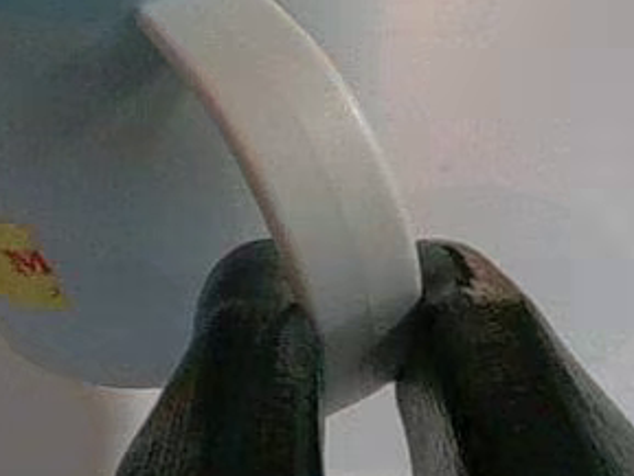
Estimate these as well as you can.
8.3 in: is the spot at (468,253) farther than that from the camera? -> no
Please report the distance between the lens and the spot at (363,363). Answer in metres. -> The spot at (363,363) has a depth from the camera of 0.086 m.
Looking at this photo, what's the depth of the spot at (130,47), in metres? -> From the lens, the spot at (130,47) is about 0.093 m away.
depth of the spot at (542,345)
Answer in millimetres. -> In this image, the depth of the spot at (542,345) is roughly 74 mm.
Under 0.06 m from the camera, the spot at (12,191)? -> no
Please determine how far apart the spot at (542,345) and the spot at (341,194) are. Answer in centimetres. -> A straight line from the spot at (542,345) to the spot at (341,194) would be 2.2 cm long.
